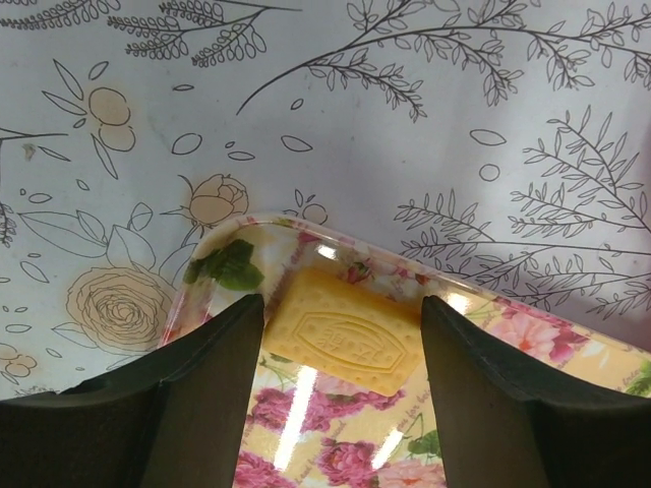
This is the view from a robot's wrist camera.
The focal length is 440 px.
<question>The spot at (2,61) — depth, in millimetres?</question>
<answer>114 mm</answer>
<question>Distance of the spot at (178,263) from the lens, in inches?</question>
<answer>5.7 in</answer>
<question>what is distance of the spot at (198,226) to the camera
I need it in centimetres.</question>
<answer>13.9 cm</answer>
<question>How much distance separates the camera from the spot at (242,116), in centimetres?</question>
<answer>12.1 cm</answer>
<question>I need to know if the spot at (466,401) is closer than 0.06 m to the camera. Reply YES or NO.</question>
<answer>NO</answer>
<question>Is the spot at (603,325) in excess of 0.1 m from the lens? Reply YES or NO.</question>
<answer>YES</answer>
